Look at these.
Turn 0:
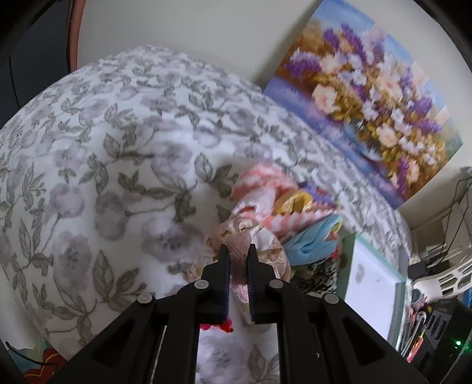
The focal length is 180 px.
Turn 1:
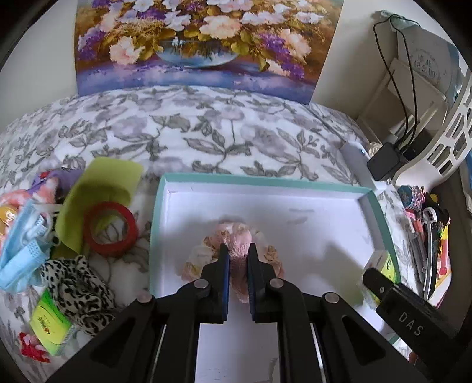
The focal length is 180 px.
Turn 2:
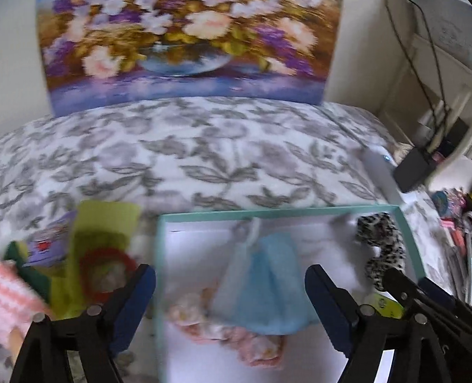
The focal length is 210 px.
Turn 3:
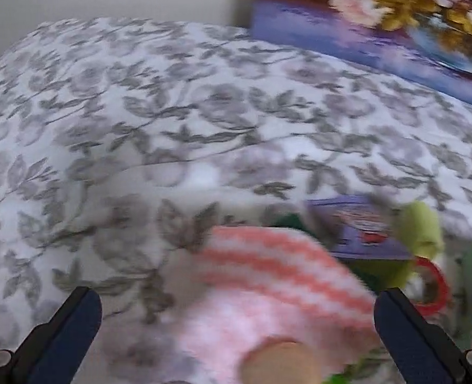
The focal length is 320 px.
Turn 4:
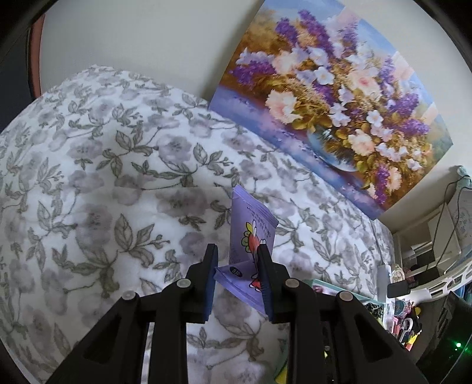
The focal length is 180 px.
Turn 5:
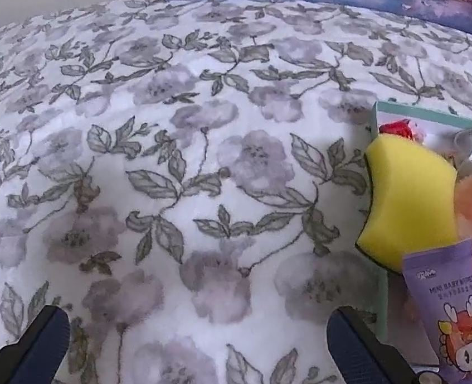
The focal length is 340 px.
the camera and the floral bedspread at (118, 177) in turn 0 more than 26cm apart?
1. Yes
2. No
2

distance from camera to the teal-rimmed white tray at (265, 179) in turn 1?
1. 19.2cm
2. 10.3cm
1

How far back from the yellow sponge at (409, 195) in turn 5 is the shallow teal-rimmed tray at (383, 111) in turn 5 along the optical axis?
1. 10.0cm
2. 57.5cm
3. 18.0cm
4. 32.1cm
1

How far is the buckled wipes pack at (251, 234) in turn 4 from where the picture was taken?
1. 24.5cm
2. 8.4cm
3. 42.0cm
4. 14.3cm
4

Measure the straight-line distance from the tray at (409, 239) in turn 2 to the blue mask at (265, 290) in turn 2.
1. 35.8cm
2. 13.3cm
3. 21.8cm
3

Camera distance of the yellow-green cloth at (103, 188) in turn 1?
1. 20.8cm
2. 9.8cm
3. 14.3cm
3

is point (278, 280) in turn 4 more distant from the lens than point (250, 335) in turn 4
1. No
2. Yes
1

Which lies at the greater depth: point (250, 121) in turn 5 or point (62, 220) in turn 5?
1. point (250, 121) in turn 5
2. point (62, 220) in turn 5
1

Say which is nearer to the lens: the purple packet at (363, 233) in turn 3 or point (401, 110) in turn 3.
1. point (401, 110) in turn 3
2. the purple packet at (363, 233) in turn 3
2

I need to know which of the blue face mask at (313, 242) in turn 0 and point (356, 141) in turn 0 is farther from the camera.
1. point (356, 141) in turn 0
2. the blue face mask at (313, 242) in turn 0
1

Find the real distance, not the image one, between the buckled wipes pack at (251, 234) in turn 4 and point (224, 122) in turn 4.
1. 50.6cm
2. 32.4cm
2

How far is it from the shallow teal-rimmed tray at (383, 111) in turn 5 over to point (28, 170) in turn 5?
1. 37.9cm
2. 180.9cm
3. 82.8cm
1

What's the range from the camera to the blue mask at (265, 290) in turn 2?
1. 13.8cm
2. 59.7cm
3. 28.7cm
1

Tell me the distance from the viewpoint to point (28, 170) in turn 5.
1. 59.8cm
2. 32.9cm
2

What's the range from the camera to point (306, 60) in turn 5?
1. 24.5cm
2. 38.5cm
2

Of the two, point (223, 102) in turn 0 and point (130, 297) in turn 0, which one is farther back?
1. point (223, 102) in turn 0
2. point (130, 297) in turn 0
1

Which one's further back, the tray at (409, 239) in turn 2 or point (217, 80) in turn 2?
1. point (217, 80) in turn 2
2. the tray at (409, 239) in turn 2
1

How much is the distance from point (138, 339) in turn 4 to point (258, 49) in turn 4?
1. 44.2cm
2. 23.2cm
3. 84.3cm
1

